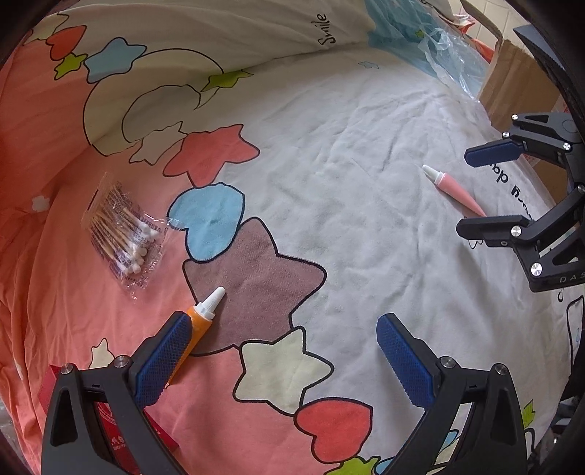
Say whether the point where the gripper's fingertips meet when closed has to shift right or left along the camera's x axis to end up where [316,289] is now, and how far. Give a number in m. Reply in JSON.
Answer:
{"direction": "right", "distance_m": 0.019}

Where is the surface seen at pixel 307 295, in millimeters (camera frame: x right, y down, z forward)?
(14, 26, 128)

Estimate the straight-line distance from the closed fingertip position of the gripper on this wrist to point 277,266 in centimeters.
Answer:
2.6

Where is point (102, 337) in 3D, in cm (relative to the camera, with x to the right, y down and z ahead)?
(-14.0, 6.7, 12.2)

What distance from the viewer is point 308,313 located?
12.4 cm

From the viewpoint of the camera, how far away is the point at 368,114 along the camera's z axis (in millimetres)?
184

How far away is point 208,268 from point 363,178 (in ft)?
0.416

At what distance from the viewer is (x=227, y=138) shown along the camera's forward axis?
17.8cm

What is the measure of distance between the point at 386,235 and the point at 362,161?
0.065 m

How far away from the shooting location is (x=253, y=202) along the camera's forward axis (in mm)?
152

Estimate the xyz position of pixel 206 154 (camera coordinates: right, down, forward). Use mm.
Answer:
(-66, -82, 173)

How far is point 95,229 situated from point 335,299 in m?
0.206

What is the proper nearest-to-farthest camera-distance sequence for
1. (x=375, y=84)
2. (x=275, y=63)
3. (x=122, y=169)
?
1. (x=122, y=169)
2. (x=375, y=84)
3. (x=275, y=63)

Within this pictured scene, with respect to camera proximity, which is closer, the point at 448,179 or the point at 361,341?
the point at 361,341

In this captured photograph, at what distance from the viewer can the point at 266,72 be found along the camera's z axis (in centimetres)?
22.5

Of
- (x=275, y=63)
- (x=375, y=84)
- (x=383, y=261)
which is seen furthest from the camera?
(x=275, y=63)

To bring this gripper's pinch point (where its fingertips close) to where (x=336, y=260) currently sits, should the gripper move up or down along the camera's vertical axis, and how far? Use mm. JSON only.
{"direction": "up", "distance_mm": 28}

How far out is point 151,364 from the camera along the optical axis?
0.067 meters

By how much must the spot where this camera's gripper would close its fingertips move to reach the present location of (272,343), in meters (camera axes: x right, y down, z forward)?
(-0.006, 0.018, -0.011)

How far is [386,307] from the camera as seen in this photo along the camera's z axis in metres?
0.122

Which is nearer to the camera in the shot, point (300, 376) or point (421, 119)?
point (300, 376)

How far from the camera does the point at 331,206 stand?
14.8cm

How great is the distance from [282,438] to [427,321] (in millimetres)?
114

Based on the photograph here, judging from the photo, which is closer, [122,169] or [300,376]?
[300,376]

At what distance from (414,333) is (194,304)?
138 mm

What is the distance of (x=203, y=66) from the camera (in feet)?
0.608

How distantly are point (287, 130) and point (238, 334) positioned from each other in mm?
166
